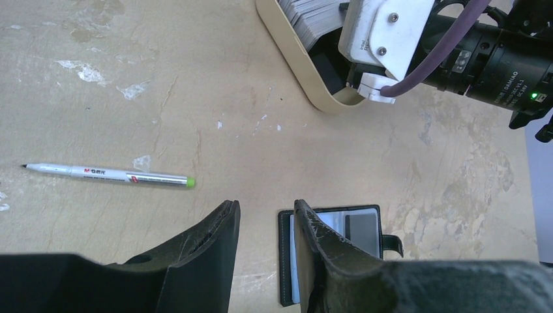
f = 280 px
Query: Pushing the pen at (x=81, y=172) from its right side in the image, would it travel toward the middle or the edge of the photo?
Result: the edge
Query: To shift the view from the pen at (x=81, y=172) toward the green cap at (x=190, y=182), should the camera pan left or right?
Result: right
